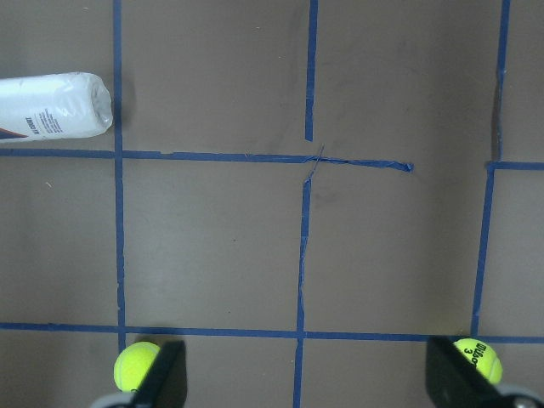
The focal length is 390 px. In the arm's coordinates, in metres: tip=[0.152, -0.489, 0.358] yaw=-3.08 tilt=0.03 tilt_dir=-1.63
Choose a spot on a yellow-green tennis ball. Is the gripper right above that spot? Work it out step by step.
Yellow-green tennis ball: pixel (133, 363)
Spot straight below the gripper: (284, 229)
Gap right in the picture ≈ -0.195 m
Gap up in the picture ≈ -0.159 m
Picture right, in the arm's axes = (cos(yaw), sin(yaw)) = (cos(-3.08), sin(-3.08)) = (-0.998, -0.062)
Picture up, in the arm's axes = (-sin(yaw), cos(yaw)) = (0.062, -0.998)
Move = gap right * picture right + gap up * picture up = -0.195 * (-0.998, -0.062) + (-0.159) * (0.062, -0.998) = (0.185, 0.171) m
New position = tip + move = (0.152, -0.489) + (0.185, 0.171) = (0.337, -0.318) m
Length of the move = sqrt(0.185^2 + 0.171^2) = 0.252 m
Lined up (within 0.02 m)? 0.252 >= 0.02, so no
